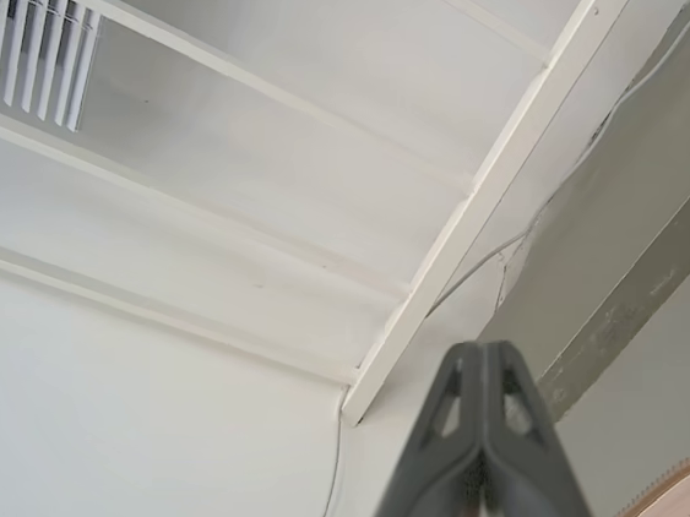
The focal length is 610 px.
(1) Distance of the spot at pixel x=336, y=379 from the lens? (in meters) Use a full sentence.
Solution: From the lens, the spot at pixel x=336, y=379 is about 0.979 meters away.
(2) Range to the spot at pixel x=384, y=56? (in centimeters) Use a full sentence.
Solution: The depth of the spot at pixel x=384, y=56 is 95.7 centimeters.
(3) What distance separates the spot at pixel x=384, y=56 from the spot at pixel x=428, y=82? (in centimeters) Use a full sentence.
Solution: Between the spot at pixel x=384, y=56 and the spot at pixel x=428, y=82, the distance is 7.8 centimeters.
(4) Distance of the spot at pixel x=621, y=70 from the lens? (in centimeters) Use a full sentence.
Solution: The estimated depth of the spot at pixel x=621, y=70 from the camera is 86.6 centimeters.
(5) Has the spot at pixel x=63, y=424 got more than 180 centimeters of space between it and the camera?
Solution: No
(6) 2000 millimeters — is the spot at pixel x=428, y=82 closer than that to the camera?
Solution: Yes
